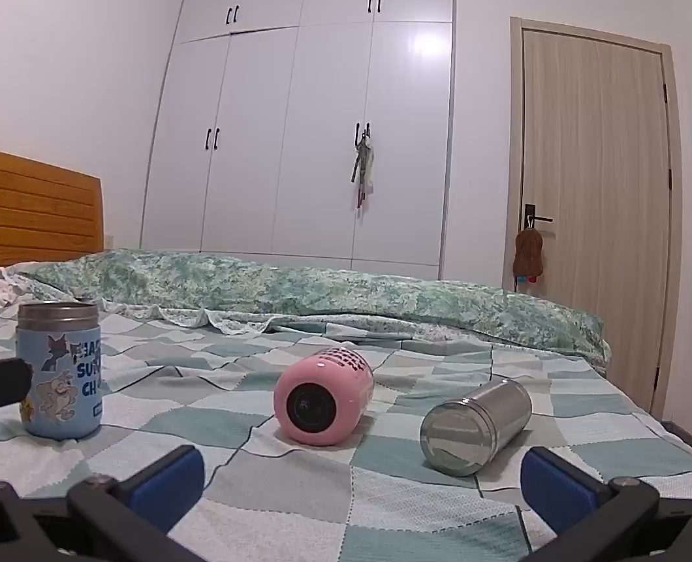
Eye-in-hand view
Q: Estimate how far from the lens pixel [597, 195] is. [centimeters]
A: about 212 cm
Q: I want the depth gap: how far behind pixel [512, 542] is pixel [191, 207] in centimeters?
A: about 241 cm
Q: Depth to pixel [518, 20], please. [centimeters]
A: about 223 cm
